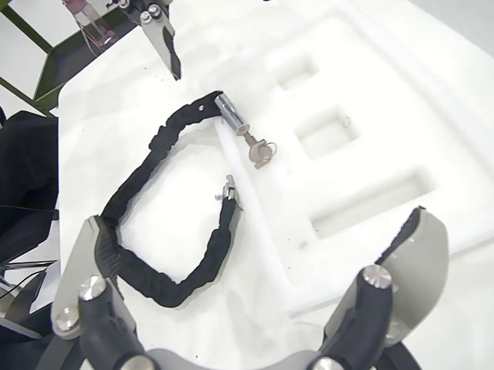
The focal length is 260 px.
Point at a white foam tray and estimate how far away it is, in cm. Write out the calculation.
Position in the image: (372, 139)
Edges: (239, 192), (459, 101)
Size in the image = √((459 - 239)² + (192 - 101)²) = 238 px
Physical size ≈ 21.8 cm
Distance = focal length · physical size / size in the image = 260 · 21.8 / 238 = 23.8 cm
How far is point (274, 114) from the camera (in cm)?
28.1
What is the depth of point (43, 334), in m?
0.684
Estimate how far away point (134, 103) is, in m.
0.448
